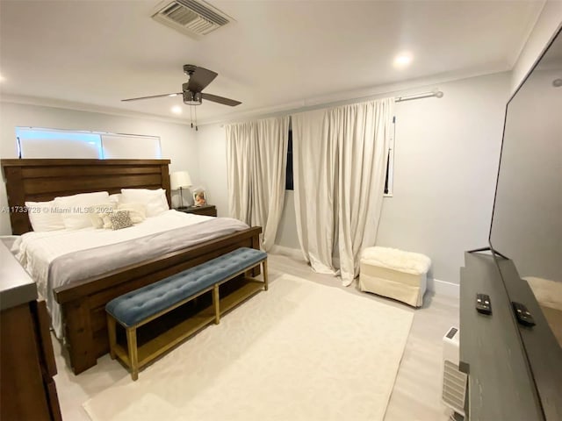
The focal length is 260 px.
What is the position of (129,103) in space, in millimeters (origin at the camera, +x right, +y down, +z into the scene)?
(-2134, -1503, 3639)

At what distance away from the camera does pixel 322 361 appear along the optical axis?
76.1 inches

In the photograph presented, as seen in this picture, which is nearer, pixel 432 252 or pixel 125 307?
pixel 125 307

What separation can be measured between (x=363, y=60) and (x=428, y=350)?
248cm

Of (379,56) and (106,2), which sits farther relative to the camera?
(379,56)

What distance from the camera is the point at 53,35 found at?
5.81 feet

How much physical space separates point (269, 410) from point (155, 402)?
2.36 feet

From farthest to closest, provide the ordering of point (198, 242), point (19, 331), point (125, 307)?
1. point (198, 242)
2. point (125, 307)
3. point (19, 331)

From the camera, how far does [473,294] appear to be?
1.54 meters

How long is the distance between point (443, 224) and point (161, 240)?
2.96 meters

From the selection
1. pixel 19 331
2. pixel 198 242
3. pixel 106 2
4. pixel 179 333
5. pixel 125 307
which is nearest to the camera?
pixel 19 331

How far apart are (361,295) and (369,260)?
422 millimetres

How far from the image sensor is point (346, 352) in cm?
202

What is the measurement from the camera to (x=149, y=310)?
1.82 metres

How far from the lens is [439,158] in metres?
2.75

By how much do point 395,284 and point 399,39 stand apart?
222cm

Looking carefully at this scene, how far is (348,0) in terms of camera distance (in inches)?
57.1

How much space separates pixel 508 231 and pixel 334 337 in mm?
1480

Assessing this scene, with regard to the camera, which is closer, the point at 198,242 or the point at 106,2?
the point at 106,2

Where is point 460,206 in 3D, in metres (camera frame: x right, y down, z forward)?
(1.87, -0.04, 2.69)

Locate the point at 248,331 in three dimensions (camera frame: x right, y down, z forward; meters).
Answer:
(-0.29, 1.08, 2.30)

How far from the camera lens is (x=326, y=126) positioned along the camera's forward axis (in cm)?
340

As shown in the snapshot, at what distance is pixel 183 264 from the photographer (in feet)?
8.20
